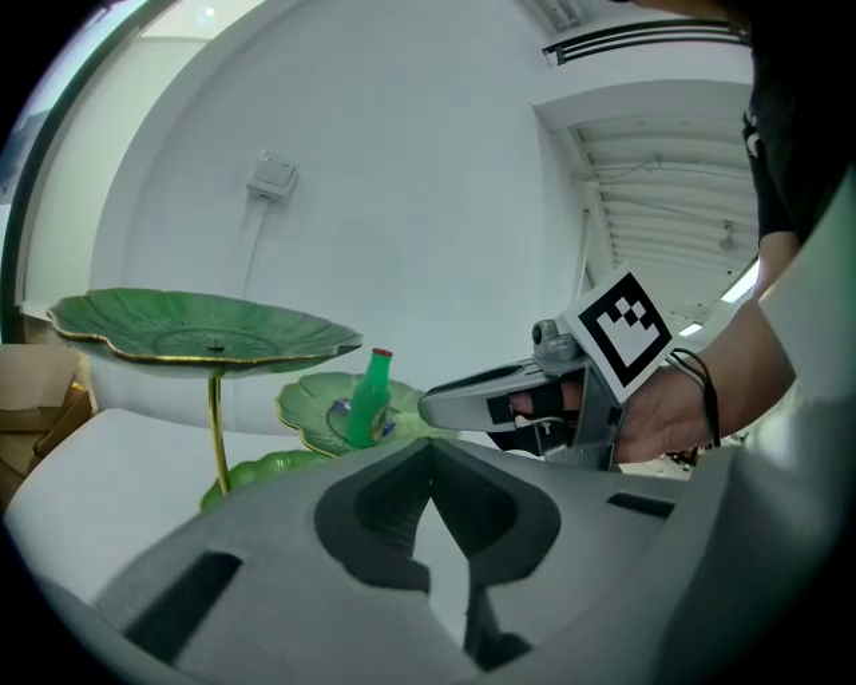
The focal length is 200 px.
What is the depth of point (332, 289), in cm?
42.9
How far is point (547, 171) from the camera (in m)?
0.87
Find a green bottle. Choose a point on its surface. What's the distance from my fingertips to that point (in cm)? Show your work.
Where the fingertips would meet: at (440, 432), depth ~ 11.0 cm
Green bottle: at (372, 396), depth ~ 17.3 cm
Ahead = object depth - fingertip depth = 17.3 - 11.0 = 6.3 cm
Right of the fingertips ~ -5.6 cm
Down from the fingertips ~ -0.2 cm
Distance = sqrt(ahead**2 + right**2 + down**2) = sqrt(6.3**2 + (-5.6)**2 + (-0.2)**2) = 8.4 cm
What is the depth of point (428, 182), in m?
0.49
